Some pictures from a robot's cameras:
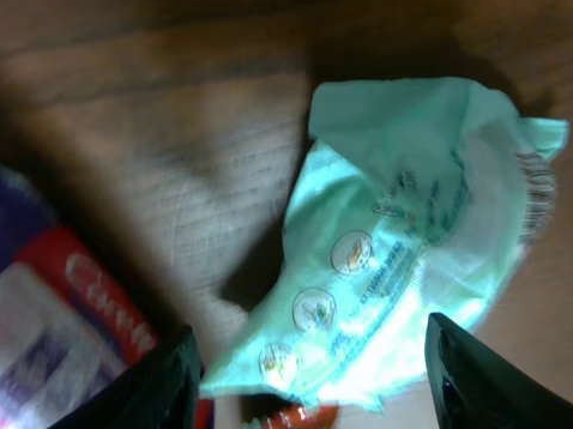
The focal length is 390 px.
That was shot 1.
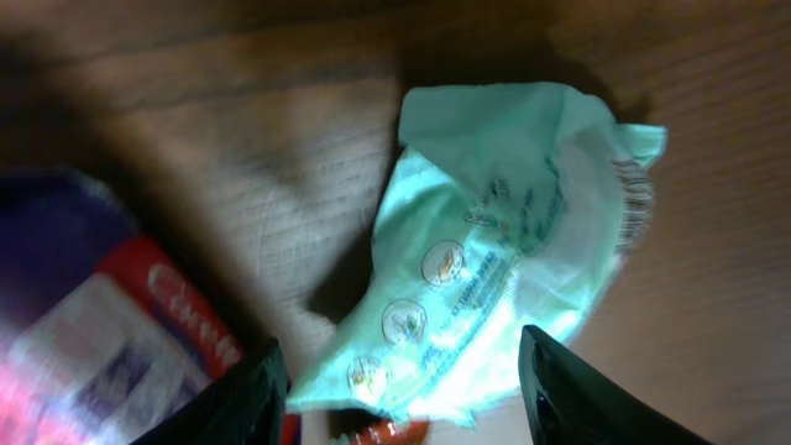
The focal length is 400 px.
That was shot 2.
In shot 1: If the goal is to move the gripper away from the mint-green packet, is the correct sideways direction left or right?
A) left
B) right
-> A)
